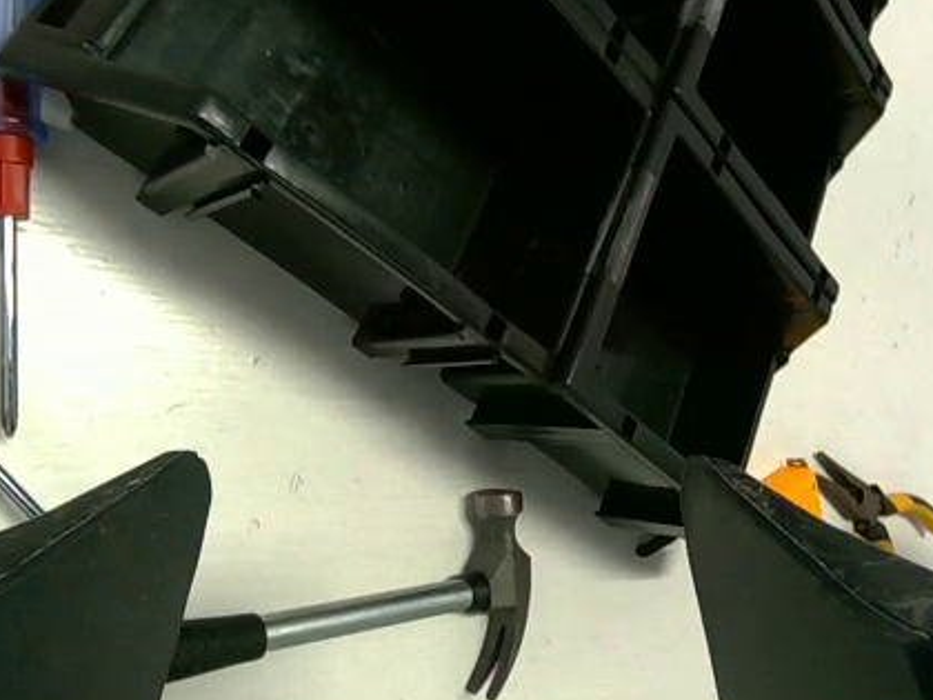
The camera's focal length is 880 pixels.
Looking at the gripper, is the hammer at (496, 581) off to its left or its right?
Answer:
right
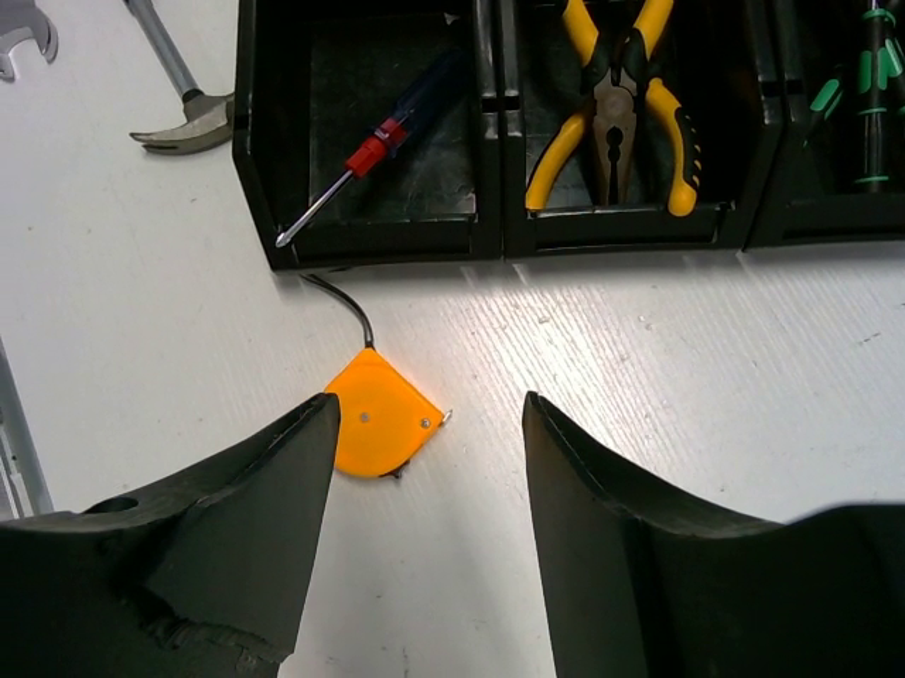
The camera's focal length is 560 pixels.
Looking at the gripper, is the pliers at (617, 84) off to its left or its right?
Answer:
right
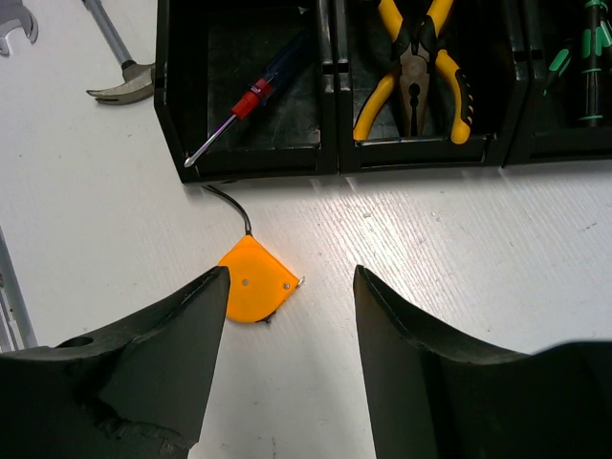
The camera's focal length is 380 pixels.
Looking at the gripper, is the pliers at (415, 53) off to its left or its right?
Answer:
right
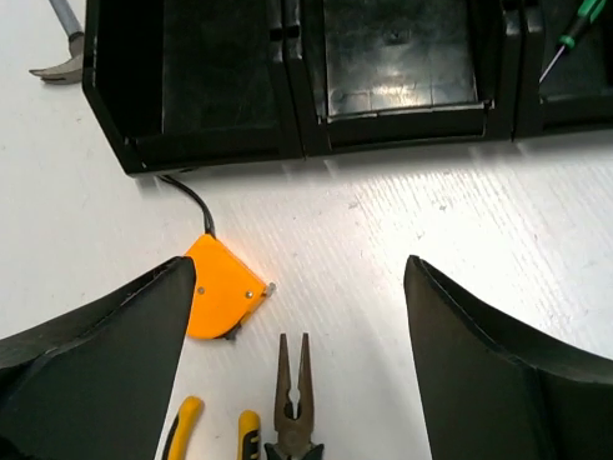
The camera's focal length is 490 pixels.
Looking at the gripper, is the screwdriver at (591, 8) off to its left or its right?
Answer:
right
